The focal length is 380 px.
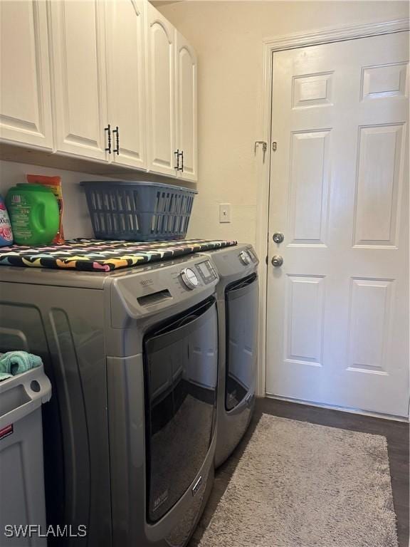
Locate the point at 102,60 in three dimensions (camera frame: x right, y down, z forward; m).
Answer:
(-0.42, -0.86, 1.55)

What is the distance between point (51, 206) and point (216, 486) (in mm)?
1367

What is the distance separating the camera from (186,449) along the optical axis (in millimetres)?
1236

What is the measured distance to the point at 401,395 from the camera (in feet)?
7.18

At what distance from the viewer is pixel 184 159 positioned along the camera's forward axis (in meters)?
2.28

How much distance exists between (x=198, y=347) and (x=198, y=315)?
0.36 ft

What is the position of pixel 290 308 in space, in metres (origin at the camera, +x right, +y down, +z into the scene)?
(0.53, 0.22, 2.38)

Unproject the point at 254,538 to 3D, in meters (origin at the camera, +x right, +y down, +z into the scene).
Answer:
(0.18, 0.96, 1.39)

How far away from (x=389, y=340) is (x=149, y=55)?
197cm

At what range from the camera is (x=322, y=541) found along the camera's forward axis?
1372mm

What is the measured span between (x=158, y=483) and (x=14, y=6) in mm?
1465

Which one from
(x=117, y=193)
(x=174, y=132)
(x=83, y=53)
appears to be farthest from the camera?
(x=174, y=132)

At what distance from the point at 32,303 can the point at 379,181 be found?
1.88 metres

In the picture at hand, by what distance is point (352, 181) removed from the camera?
2.15 meters

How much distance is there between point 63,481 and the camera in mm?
1031

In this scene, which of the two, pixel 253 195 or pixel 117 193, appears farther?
pixel 253 195

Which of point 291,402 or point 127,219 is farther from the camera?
point 291,402

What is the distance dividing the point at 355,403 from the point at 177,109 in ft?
6.58

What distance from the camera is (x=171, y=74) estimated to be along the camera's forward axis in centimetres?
206

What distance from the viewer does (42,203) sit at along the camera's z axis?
4.87 feet

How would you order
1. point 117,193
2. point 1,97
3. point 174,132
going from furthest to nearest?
point 174,132 > point 117,193 > point 1,97

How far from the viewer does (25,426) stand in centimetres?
88

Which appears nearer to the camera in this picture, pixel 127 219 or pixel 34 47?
pixel 34 47
